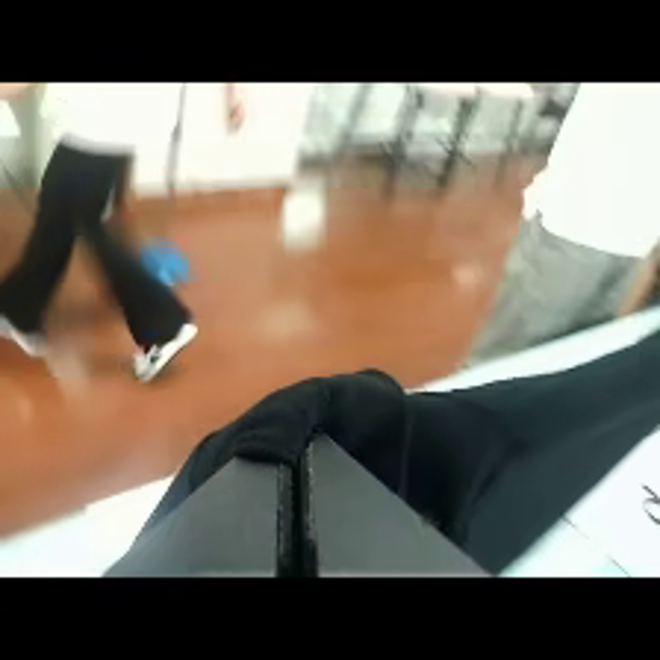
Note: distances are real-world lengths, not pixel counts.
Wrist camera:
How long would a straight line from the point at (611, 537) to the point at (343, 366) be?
1.59 m.
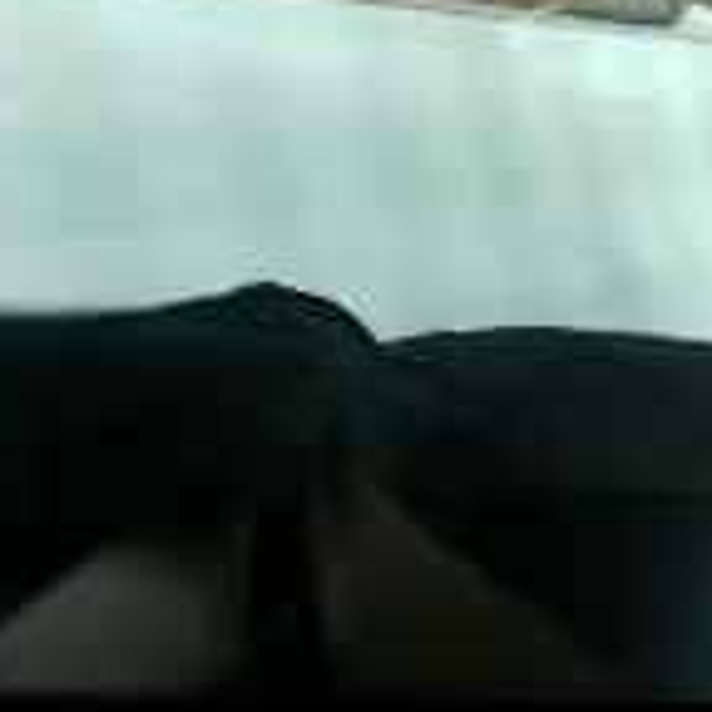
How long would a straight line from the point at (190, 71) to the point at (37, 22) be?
0.06 m.
